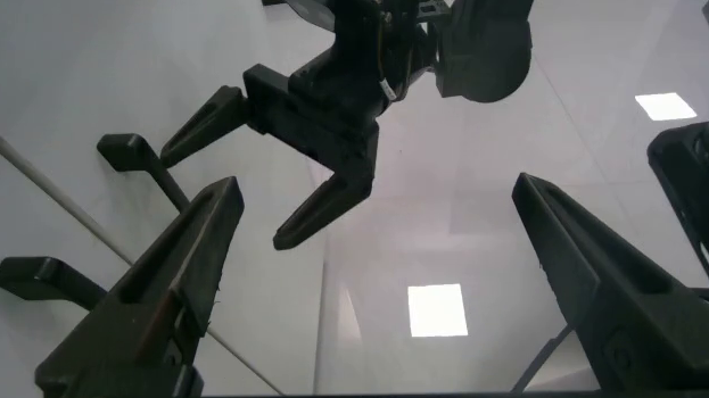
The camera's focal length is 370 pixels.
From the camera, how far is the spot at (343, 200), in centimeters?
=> Roughly 21.2 cm.
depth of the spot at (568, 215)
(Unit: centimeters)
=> Depth: 10.2 cm.
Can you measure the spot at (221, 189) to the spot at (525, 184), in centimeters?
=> Close to 9.6 cm.
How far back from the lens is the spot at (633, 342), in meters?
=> The spot at (633, 342) sits about 0.074 m away.
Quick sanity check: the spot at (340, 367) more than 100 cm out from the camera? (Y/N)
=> N.
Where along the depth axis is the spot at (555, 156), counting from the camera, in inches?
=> The camera is 38.5 in from the spot at (555, 156).
